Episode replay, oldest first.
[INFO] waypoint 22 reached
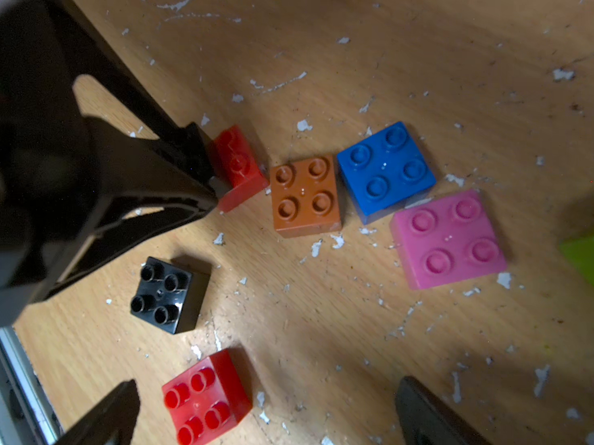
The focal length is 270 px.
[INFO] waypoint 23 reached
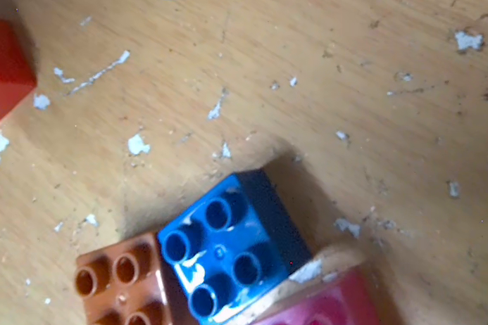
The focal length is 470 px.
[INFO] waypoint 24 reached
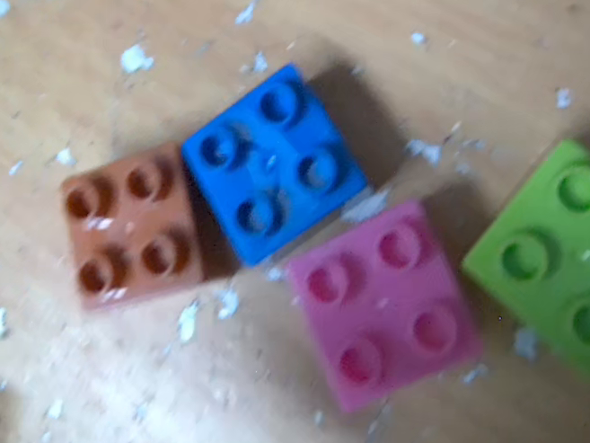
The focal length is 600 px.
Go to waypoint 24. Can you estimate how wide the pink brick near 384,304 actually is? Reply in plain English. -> Around 3.2 cm, I'd say.
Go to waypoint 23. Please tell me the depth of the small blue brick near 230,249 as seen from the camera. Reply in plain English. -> I'd estimate 13.4 cm.
